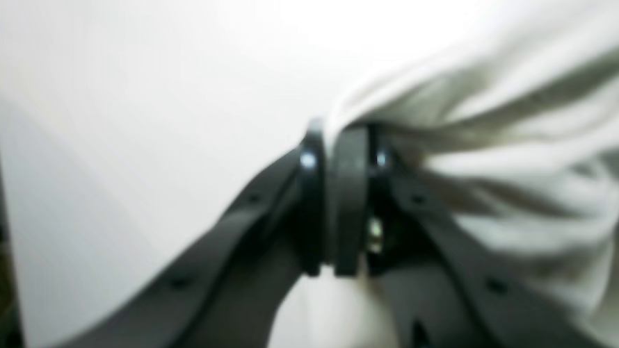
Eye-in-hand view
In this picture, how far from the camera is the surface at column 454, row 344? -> Its depth is about 6.4 centimetres.
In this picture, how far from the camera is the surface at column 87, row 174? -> Its depth is about 26.2 centimetres.
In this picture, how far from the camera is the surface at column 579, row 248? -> Its depth is about 12.7 centimetres.
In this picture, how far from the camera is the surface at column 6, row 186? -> Its depth is about 29.3 centimetres.
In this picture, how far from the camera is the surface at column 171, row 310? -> Its depth is about 5.9 centimetres.
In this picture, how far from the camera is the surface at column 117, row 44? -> Its depth is about 24.9 centimetres.
